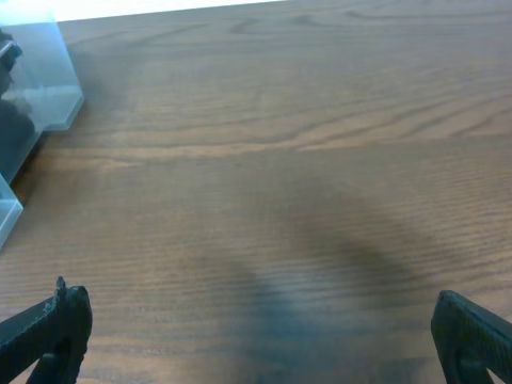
Question: In the direction the fingers point, how far is the container near (2, 92) ahead of the jaws? Answer in a sentence.
Answer: For the fingertips to be even with the container near (2, 92), the arm must advance 22.3 centimeters.

Question: From the wrist camera view, is the container near (2, 92) on the gripper's left side?
Answer: Yes.

Question: Determine, in the wrist camera frame, whether the TCP must shift up or down to point straight at the container near (2, 92). Answer in a sentence.
Answer: As shown by the wrist cam, the gripper reaches the container near (2, 92) in aim by moving up.

